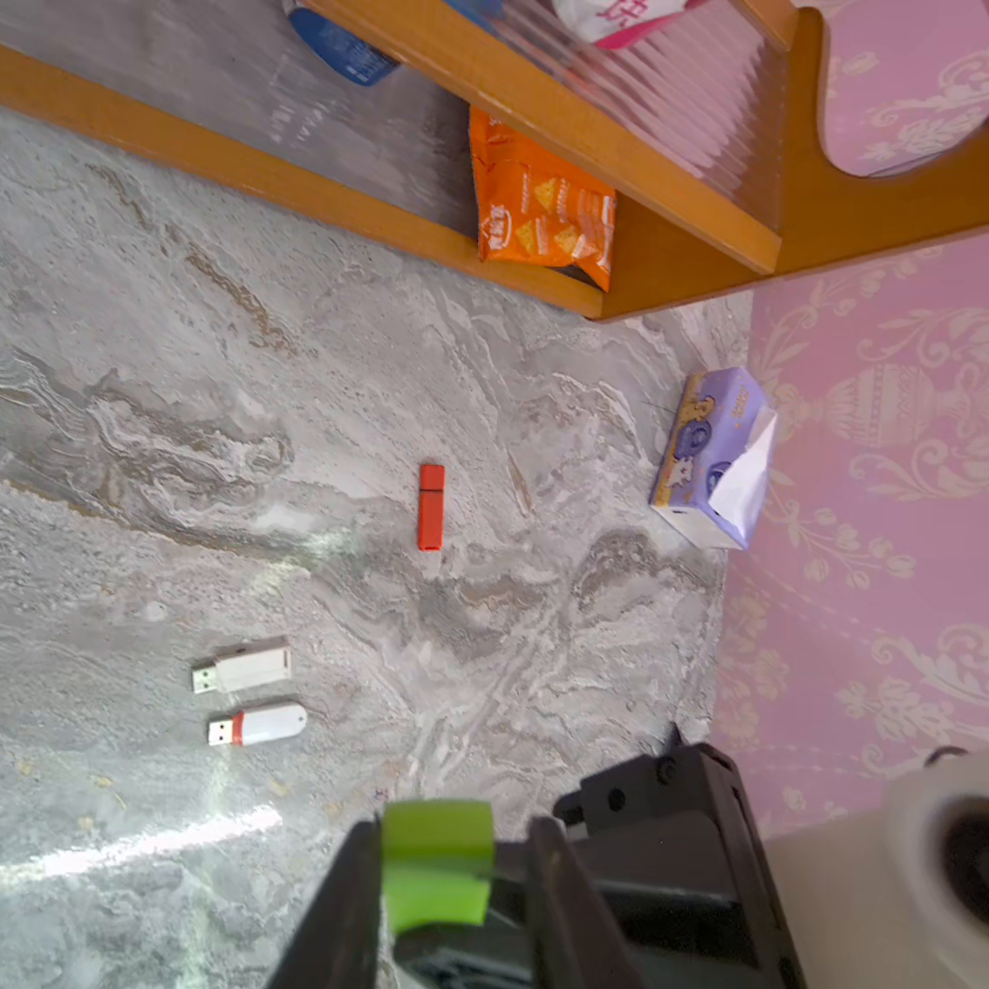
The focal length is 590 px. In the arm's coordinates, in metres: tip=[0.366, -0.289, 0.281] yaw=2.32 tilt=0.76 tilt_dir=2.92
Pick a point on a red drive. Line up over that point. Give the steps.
Red drive: pixel (431, 485)
Spot straight below the gripper: (138, 592)
Offset right in the picture ~ 0.176 m
Offset up in the picture ~ 0.050 m
Picture right, in the arm's axes = (cos(yaw), sin(yaw)) = (cos(2.32), sin(2.32)) = (-0.681, 0.732)
Picture up, in the arm's axes = (-sin(yaw), cos(yaw)) = (-0.732, -0.681)
Move = offset right * picture right + offset up * picture up = 0.176 * (-0.681, 0.732) + 0.050 * (-0.732, -0.681) = (-0.156, 0.095) m
Goal = tip + move = (0.366, -0.289) + (-0.156, 0.095) = (0.210, -0.194) m
Length of the move = sqrt((-0.156)**2 + 0.095**2) = 0.183 m
Lined up already (within 0.02 m)? 0.183 >= 0.02, so no
